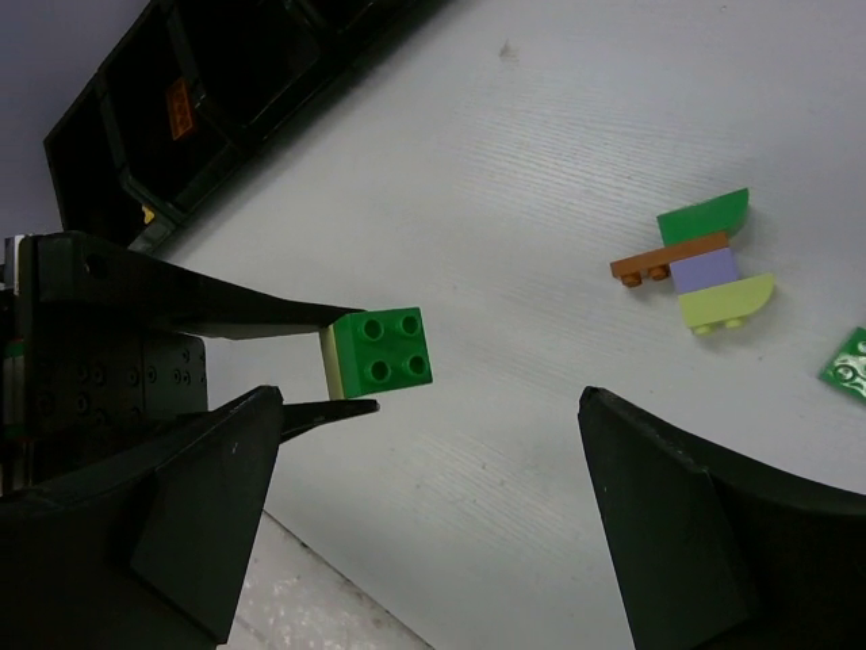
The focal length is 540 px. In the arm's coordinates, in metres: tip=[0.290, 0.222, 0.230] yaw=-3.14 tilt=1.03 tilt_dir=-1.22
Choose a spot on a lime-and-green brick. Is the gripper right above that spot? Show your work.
Lime-and-green brick: at (374, 351)
Spot straight below the gripper: (609, 378)
Gap right in the picture ≈ -0.046 m
Gap up in the picture ≈ 0.015 m
Picture right, in the arm's axes = (cos(yaw), sin(yaw)) = (cos(-3.14), sin(-3.14)) = (-1.000, -0.002)
Picture up, in the arm's axes = (-sin(yaw), cos(yaw)) = (0.002, -1.000)
Move = gap right × picture right + gap up × picture up = -0.046 × (-1.000, -0.002) + 0.015 × (0.002, -1.000) = (0.046, -0.015) m
New position = tip + move = (0.290, 0.222) + (0.046, -0.015) = (0.336, 0.207) m
Distance to move = √(0.046² + (-0.015)²) = 0.048 m
Lined up (within 0.02 m)? 0.048 ≥ 0.02, so no
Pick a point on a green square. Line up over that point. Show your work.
Green square: at (843, 371)
Spot straight below the gripper: (609, 378)
Gap right in the picture ≈ 0.121 m
Gap up in the picture ≈ 0.005 m
Picture right, in the arm's axes = (cos(yaw), sin(yaw)) = (cos(-3.14), sin(-3.14)) = (-1.000, -0.002)
Picture up, in the arm's axes = (-sin(yaw), cos(yaw)) = (0.002, -1.000)
Move = gap right × picture right + gap up × picture up = 0.121 × (-1.000, -0.002) + 0.005 × (0.002, -1.000) = (-0.121, -0.005) m
New position = tip + move = (0.290, 0.222) + (-0.121, -0.005) = (0.169, 0.217) m
Distance to move = √((-0.121)² + (-0.005)²) = 0.121 m
Already lined up (within 0.02 m)? 0.121 ≥ 0.02, so no
